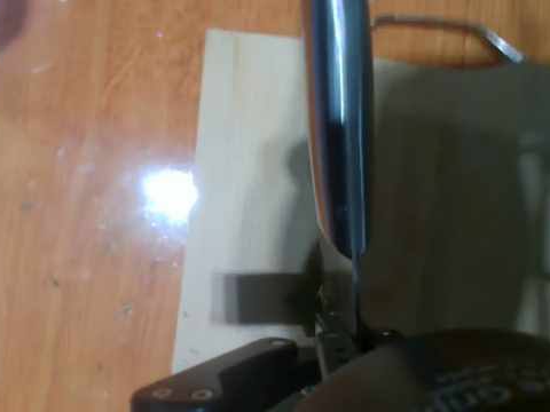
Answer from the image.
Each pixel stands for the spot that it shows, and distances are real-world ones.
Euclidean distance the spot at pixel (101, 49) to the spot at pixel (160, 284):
0.138 meters.
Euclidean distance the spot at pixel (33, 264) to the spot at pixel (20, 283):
0.013 meters.
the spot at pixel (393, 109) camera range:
0.286 meters.
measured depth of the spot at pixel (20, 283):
0.291 meters.
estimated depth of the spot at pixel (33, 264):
0.291 meters.
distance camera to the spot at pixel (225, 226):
0.284 meters.
